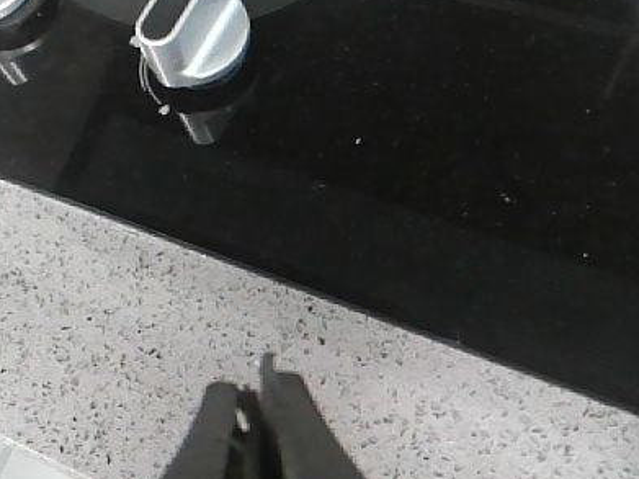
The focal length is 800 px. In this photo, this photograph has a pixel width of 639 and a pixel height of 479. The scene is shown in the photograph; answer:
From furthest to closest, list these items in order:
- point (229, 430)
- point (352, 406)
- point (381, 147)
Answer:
point (381, 147) > point (352, 406) > point (229, 430)

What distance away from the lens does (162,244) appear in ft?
0.951

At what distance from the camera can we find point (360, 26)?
311mm

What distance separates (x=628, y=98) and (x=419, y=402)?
12.7 cm

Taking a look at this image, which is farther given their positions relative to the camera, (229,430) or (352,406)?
(352,406)

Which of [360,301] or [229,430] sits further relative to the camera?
[360,301]

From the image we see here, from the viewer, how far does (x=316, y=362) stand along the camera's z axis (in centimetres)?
27.0

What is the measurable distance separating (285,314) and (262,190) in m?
0.046

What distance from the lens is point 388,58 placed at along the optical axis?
0.305 m

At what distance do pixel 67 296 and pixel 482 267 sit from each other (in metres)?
0.146

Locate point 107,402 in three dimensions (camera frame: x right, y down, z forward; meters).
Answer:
(-0.072, 0.056, 0.271)

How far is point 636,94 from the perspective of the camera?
0.947ft

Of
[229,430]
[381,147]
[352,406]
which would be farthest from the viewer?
[381,147]

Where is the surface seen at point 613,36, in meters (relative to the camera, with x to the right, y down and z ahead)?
(0.104, -0.072, 0.298)

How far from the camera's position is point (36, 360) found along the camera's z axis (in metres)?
0.278

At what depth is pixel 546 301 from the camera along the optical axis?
10.48 inches

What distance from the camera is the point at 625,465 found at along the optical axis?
250mm

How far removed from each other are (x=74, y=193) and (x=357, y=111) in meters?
0.111

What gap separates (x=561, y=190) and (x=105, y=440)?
0.174 meters

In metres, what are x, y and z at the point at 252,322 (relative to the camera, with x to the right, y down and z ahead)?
(-0.023, 0.029, 0.277)

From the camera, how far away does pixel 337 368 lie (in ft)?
0.883

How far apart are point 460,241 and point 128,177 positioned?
123 millimetres

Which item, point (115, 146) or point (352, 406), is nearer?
point (352, 406)
